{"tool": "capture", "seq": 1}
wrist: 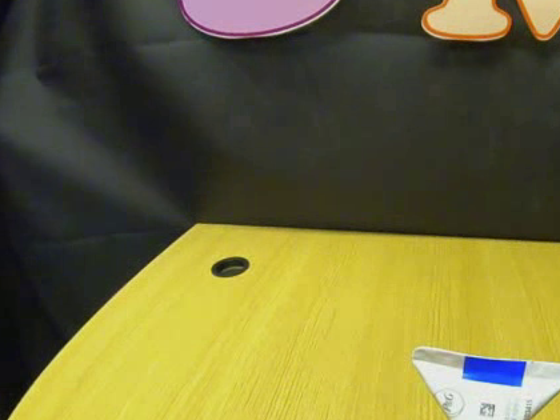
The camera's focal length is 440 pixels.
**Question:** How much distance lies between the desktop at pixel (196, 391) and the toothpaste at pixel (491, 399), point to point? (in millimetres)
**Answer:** 333 mm

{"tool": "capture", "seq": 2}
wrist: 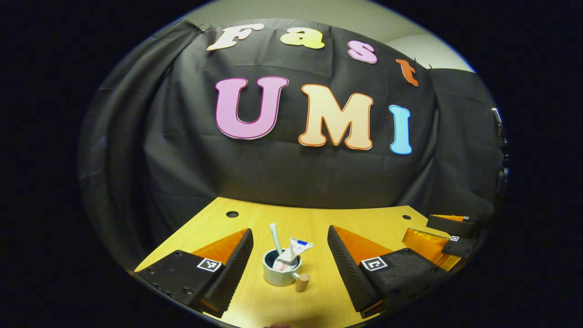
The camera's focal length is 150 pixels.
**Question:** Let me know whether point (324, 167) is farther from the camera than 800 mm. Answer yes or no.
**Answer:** no

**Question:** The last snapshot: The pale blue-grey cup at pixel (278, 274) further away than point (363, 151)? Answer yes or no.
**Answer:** no

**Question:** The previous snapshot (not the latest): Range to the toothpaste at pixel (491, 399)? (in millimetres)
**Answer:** 110 mm

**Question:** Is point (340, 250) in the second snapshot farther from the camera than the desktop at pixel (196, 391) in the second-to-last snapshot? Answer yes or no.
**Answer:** no

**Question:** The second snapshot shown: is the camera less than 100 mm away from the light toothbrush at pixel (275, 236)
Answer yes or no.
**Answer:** no

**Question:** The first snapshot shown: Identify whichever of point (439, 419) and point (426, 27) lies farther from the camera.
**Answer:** point (426, 27)

